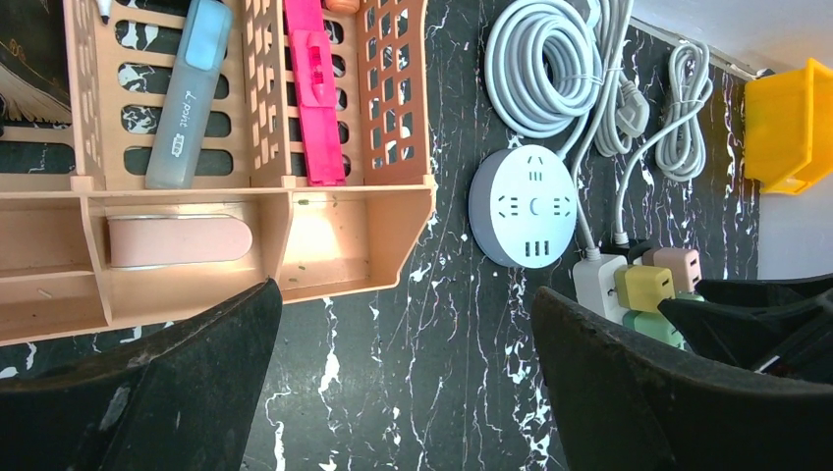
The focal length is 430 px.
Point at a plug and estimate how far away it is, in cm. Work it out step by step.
Position in the image: (643, 282)
Endpoints: (644, 266), (644, 311)
Size in pixels = 311 - 266 = 45 px
Actual size ≈ 4.5 cm
Distance = focal length · actual size / size in pixels = 430 · 4.5 / 45 = 43.0 cm
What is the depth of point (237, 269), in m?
0.245
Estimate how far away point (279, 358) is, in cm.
28.7
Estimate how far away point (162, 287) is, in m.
0.225
